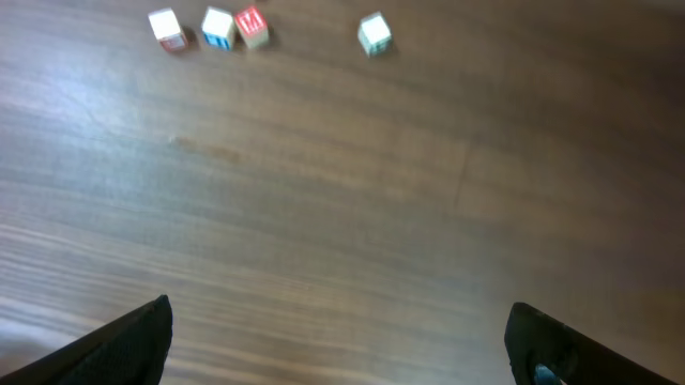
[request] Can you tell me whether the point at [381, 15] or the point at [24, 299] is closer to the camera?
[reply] The point at [24, 299]
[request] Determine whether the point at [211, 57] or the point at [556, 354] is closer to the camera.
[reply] The point at [556, 354]
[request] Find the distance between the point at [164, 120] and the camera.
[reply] ~43.1cm
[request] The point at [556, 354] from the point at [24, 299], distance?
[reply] ~51.8cm
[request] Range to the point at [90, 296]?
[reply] ~39.6cm
